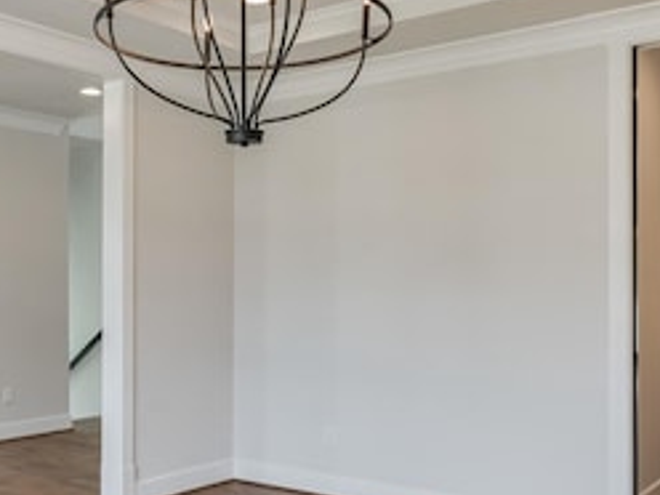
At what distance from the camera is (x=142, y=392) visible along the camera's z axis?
4.91 meters

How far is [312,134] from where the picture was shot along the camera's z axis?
5.33 m

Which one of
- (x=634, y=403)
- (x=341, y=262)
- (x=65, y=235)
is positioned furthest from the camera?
(x=65, y=235)

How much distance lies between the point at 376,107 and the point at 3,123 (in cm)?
333

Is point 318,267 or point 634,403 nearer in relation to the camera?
point 634,403

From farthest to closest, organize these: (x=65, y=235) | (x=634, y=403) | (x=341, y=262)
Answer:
(x=65, y=235) → (x=341, y=262) → (x=634, y=403)

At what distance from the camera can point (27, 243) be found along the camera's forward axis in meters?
6.95

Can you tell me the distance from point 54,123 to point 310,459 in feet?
12.2

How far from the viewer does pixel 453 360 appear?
4.78m

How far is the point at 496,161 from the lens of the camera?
470 centimetres

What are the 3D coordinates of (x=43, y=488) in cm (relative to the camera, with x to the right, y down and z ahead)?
(-181, 152, 521)

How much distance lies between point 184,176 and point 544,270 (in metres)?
2.17

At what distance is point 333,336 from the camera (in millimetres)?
5214

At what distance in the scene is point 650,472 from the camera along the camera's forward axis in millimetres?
5028

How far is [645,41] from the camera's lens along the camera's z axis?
4.29 meters

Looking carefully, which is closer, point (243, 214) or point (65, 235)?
point (243, 214)

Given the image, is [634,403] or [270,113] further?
[270,113]

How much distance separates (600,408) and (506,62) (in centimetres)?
182

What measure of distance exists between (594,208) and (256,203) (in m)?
2.11

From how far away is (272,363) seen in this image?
5.44 m

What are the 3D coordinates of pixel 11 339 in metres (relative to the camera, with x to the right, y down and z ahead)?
(-2.60, 0.75, 6.76)

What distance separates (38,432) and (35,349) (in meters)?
0.69

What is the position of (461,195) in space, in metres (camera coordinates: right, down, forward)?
(0.69, -0.27, 4.80)
